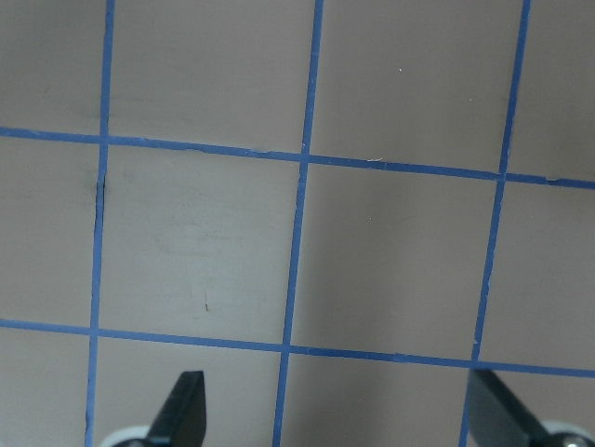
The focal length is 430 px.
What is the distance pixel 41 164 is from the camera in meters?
0.515

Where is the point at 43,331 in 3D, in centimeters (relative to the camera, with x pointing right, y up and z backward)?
(-32.4, -13.7, -53.7)

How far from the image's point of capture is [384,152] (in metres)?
0.518

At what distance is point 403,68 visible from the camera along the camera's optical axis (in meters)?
0.507

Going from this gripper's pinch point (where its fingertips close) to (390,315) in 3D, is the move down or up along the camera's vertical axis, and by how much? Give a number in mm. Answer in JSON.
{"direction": "down", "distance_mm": 57}

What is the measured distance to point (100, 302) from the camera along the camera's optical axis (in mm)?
533

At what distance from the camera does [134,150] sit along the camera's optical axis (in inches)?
20.25

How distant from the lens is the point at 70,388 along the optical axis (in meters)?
0.545

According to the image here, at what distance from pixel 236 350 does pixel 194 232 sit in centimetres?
15.8

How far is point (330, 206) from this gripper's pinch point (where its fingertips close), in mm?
373

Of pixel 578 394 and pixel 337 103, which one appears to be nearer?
pixel 337 103

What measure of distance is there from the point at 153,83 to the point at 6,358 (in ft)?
1.284

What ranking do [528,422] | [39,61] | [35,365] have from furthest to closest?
[35,365]
[39,61]
[528,422]

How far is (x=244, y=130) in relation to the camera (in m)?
0.513

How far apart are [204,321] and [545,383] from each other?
44.2cm

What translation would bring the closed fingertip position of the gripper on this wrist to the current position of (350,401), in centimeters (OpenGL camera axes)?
(5.0, -17.1, -39.0)

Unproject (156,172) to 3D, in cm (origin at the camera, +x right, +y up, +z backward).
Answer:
(-17.5, 6.0, -51.7)

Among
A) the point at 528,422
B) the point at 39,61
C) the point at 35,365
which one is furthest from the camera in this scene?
the point at 35,365

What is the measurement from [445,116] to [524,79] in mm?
103

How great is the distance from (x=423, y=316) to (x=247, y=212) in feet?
0.834

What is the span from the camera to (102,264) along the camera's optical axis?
1.734 feet

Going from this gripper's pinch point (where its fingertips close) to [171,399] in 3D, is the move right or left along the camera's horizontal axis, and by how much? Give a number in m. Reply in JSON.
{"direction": "left", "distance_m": 0.050}

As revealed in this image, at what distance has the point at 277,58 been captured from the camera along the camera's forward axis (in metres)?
0.505

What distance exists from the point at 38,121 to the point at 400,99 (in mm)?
431

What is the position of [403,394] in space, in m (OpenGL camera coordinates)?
(0.131, -0.219, -0.550)

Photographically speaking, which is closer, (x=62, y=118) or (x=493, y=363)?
(x=62, y=118)
